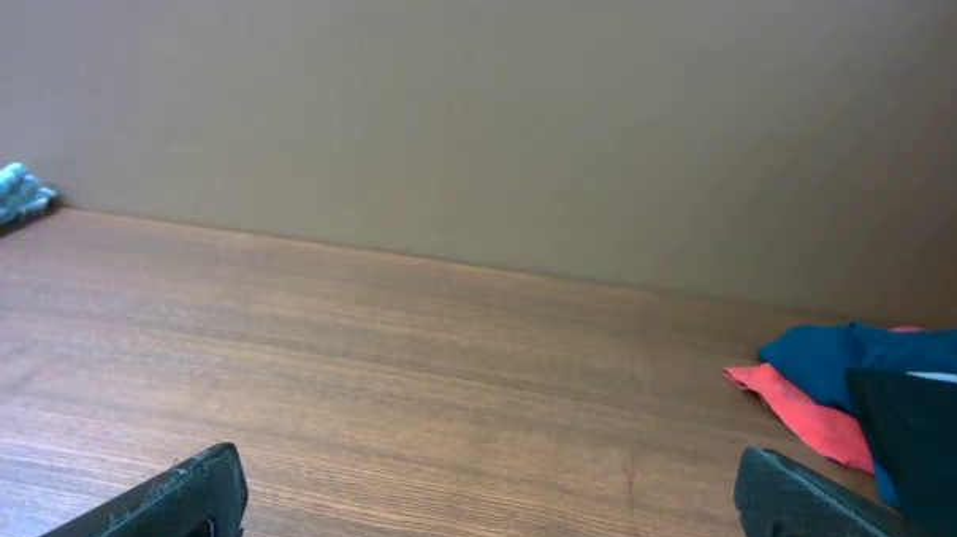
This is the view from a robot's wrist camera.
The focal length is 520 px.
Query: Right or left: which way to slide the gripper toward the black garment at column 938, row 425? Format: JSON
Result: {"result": "right"}
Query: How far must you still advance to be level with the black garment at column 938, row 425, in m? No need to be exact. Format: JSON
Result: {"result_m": 0.21}
